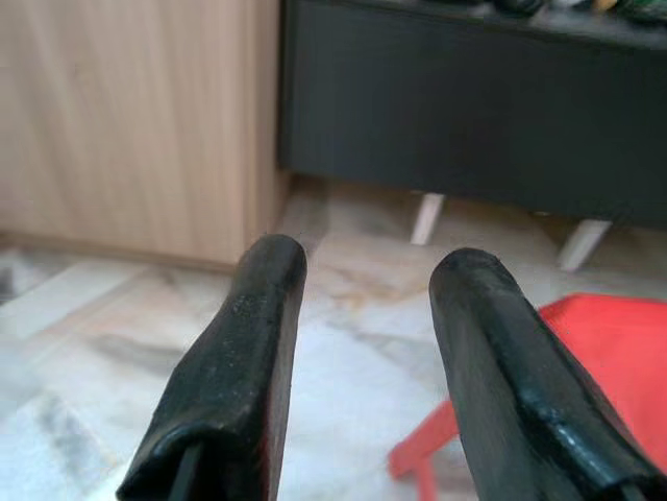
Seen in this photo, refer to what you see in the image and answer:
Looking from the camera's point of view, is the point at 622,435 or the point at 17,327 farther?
the point at 17,327

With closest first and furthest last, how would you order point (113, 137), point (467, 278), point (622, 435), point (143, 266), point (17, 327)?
point (622, 435), point (467, 278), point (113, 137), point (17, 327), point (143, 266)

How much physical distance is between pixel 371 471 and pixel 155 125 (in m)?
0.646

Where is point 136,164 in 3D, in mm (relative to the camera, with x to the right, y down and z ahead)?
(-346, -145, 714)

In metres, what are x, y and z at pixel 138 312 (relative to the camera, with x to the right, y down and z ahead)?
(-0.399, 0.125, 0.834)

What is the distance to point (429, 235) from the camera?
3.774ft

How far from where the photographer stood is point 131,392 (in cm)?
71.5

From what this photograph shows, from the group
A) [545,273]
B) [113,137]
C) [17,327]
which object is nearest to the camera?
[113,137]

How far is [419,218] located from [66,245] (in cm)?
79.4

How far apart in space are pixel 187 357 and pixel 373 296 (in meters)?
0.899

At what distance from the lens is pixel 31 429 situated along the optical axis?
2.138ft

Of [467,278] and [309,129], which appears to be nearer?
[467,278]

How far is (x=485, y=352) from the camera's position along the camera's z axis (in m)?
0.071

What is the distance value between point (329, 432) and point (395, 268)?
0.448 m

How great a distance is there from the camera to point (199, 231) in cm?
80.0

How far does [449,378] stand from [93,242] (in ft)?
2.984

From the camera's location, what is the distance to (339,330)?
868mm

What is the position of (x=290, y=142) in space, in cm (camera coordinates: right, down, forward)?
(-9.7, -21.6, 85.1)

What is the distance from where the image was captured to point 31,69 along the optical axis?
2.027ft

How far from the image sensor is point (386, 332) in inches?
34.73

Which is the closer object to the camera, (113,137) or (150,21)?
(150,21)

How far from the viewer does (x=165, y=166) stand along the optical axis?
712 millimetres

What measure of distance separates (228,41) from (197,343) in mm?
601
